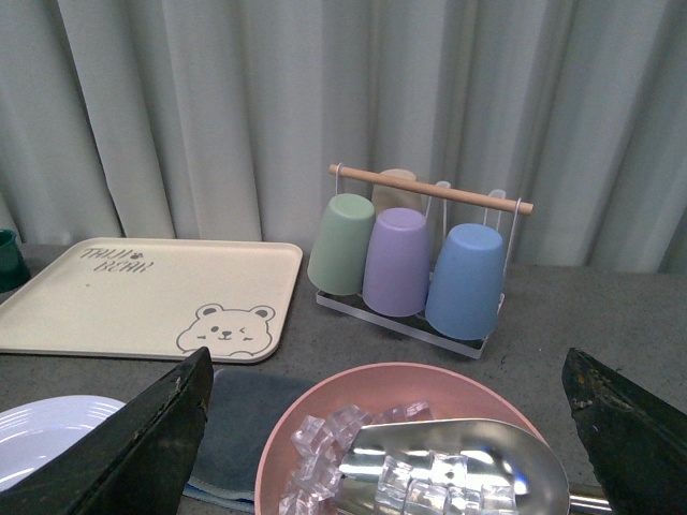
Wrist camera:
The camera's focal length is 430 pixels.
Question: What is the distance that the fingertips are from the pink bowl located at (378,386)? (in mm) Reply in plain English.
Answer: Roughly 274 mm.

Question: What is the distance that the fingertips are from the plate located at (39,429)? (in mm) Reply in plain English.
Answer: Roughly 432 mm.

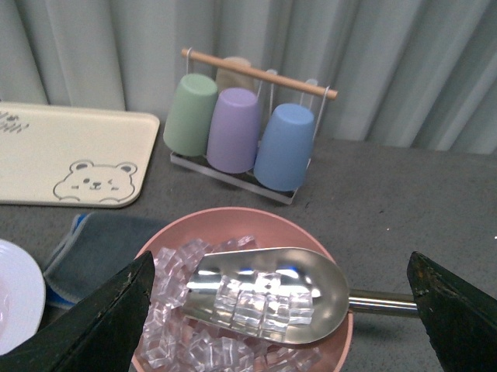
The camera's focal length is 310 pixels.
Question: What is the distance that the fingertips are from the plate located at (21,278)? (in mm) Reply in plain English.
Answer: Roughly 344 mm.

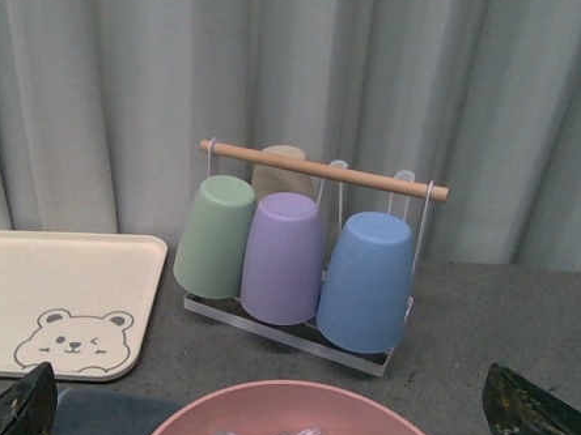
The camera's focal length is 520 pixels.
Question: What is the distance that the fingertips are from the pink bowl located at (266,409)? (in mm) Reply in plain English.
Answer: Roughly 277 mm.

